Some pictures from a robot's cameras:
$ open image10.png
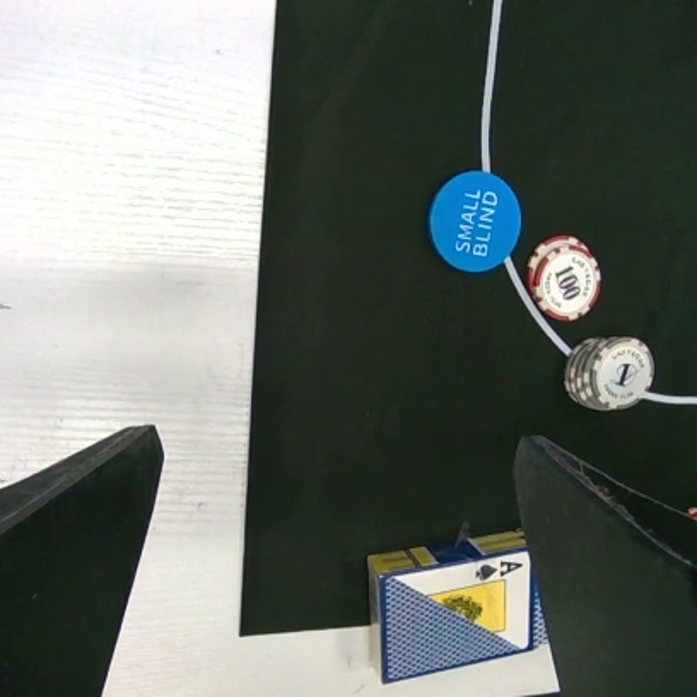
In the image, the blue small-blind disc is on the right.
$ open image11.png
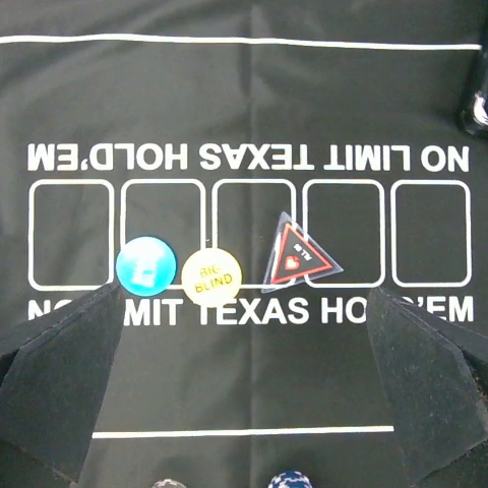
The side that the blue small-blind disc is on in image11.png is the left.
